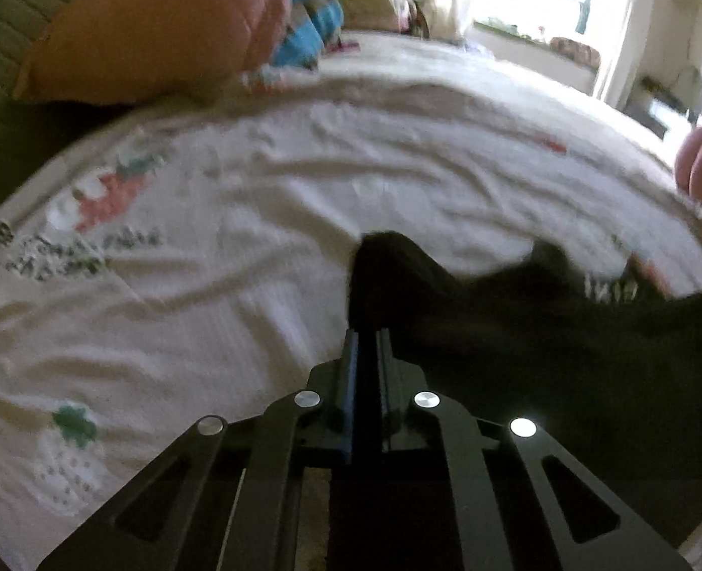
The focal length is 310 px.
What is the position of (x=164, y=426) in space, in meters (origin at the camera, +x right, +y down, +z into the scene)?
(-0.094, 0.072, 0.124)

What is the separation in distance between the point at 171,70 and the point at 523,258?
0.47 m

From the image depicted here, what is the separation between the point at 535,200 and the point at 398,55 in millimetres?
766

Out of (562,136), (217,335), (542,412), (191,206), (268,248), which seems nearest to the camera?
(542,412)

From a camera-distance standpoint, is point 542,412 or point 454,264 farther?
point 454,264

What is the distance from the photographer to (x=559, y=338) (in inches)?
5.79

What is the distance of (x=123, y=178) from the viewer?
24.4cm

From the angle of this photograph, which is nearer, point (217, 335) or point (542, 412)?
point (542, 412)

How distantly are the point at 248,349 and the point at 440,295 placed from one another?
0.347 feet

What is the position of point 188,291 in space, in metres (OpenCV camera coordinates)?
(-0.101, 0.005, 0.173)

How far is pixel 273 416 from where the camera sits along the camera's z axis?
0.234ft

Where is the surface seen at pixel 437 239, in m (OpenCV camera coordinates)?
(0.065, -0.034, 0.224)

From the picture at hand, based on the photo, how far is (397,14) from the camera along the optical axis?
1.06 m

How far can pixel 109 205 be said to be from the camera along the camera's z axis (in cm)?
22.0

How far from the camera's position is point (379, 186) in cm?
25.7

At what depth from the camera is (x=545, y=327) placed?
15.2 cm

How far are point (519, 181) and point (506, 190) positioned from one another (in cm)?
3.7

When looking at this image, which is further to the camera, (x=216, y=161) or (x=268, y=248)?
(x=216, y=161)

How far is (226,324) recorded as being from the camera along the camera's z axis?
0.17 metres

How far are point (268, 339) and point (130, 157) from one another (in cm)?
28.3

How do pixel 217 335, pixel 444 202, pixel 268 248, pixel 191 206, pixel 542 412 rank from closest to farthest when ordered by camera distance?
pixel 542 412 → pixel 217 335 → pixel 268 248 → pixel 191 206 → pixel 444 202

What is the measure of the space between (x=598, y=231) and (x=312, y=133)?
33.8 centimetres

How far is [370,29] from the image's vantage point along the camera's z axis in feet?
3.68
